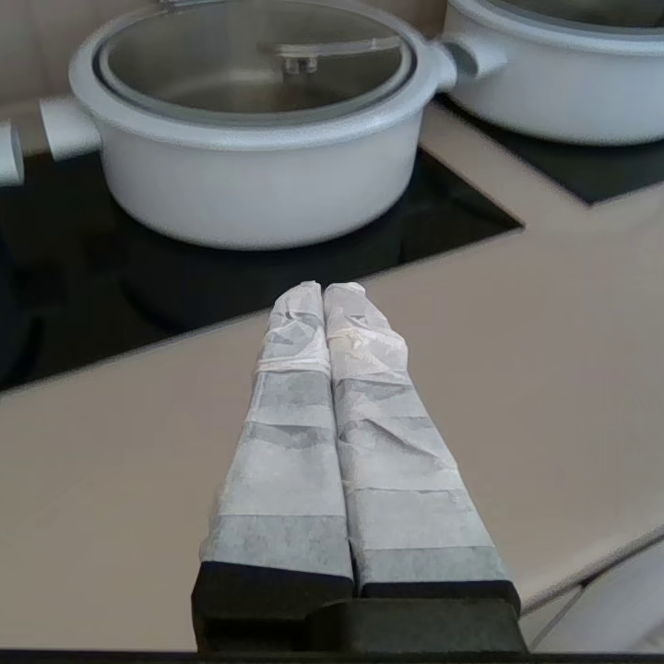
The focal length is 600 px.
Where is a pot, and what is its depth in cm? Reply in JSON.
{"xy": [597, 70], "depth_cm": 60.9}
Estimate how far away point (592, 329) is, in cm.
48.0
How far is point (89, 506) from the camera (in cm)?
36.3
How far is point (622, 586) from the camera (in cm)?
33.9
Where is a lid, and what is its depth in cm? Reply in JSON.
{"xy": [248, 63], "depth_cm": 71.3}
